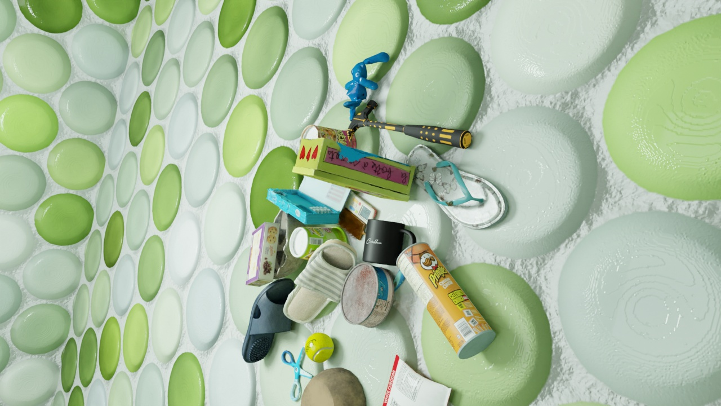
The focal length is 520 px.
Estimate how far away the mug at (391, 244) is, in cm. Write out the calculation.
Endpoints: (364, 242), (415, 242)
Real size ≈ 10.5 cm
Apparent size = 415 − 364 = 51 px
Distance = focal length × real size / apparent size = 520 × 10.5 / 51 = 107.1 cm
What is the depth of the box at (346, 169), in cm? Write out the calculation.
Endpoints: (298, 152), (411, 184)
Real size ≈ 23.8 cm
Apparent size = √((411 − 298)² + (184 − 152)²) = 117 px
Distance = focal length × real size / apparent size = 520 × 23.8 / 117 = 105.8 cm
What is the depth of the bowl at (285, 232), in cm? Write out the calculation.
Endpoints: (281, 210), (280, 278)
Real size ≈ 17.1 cm
Apparent size = √((281 − 280)² + (278 − 210)²) = 68 px
Distance = focal length × real size / apparent size = 520 × 17.1 / 68 = 130.8 cm
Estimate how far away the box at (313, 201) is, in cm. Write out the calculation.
Endpoints: (268, 189), (341, 211)
Real size ≈ 18.6 cm
Apparent size = √((341 − 268)² + (211 − 189)²) = 76 px
Distance = focal length × real size / apparent size = 520 × 18.6 / 76 = 127.3 cm
